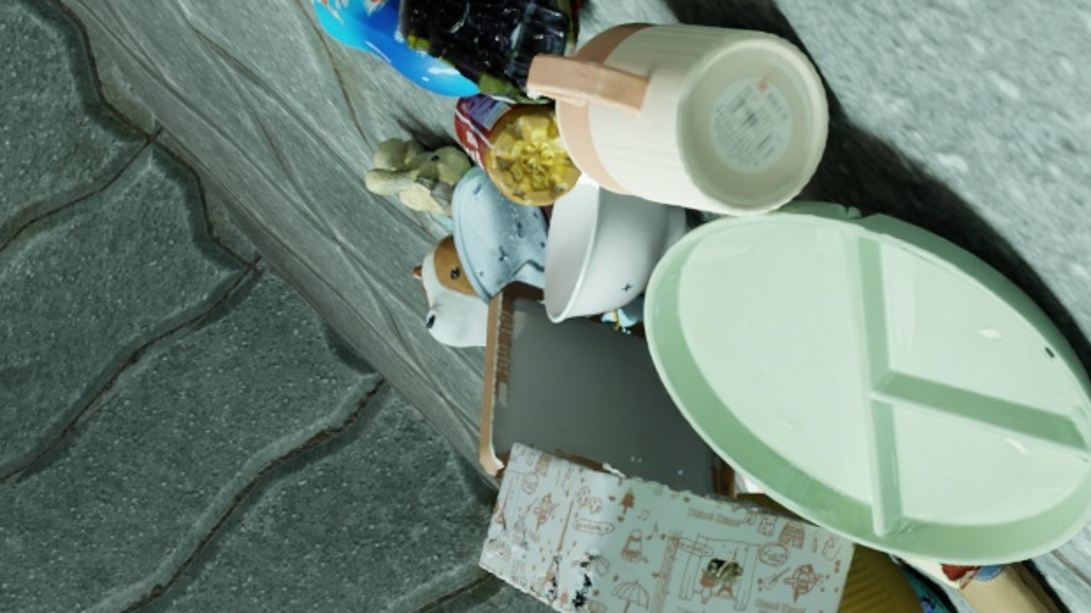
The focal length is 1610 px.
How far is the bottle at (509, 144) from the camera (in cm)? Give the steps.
Endpoints: (462, 97), (553, 204)
Actual size ≈ 8.7 cm
Size in the image = √((553 - 462)² + (204 - 97)²) = 140 px
Depth = focal length × actual size / size in the image = 1610 × 8.7 / 140 = 100.0 cm
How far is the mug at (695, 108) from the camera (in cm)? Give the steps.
Endpoints: (526, 87), (829, 114)
Actual size ≈ 13.4 cm
Size in the image = √((829 - 526)² + (114 - 87)²) = 304 px
Depth = focal length × actual size / size in the image = 1610 × 13.4 / 304 = 71.0 cm
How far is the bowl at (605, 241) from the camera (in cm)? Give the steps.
Endpoints: (548, 231), (686, 231)
Actual size ≈ 8.2 cm
Size in the image = 686 - 548 = 138 px
Depth = focal length × actual size / size in the image = 1610 × 8.2 / 138 = 95.7 cm
